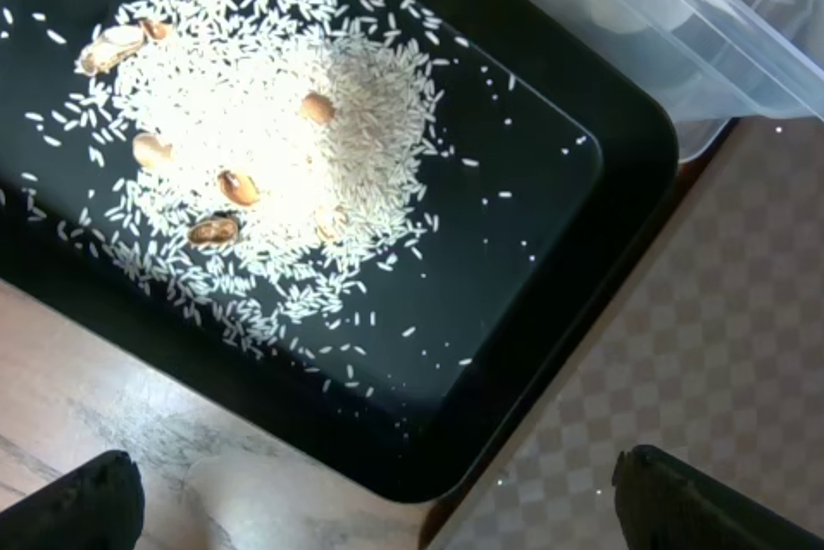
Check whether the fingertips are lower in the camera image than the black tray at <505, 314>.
Yes.
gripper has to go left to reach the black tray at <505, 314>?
No.
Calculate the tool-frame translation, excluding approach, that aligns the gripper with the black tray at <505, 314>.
Right: 61 millimetres and down: 55 millimetres.
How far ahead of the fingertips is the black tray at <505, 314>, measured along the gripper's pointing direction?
153 millimetres.
